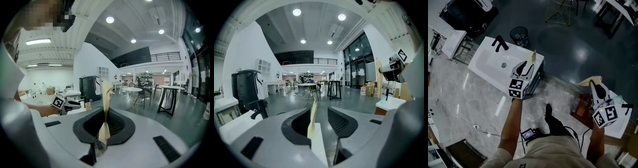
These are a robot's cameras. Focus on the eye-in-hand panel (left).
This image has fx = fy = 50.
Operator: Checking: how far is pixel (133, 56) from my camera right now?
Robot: 672 centimeters.
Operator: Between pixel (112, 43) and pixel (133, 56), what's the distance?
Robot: 380 centimeters.
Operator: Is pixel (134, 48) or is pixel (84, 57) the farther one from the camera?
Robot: Pixel (134, 48).
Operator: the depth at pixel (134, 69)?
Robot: 557 centimeters.
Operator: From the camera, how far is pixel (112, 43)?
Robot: 579 centimeters.
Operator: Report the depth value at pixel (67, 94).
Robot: 124 centimeters.
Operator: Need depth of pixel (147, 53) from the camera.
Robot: 486 centimeters.
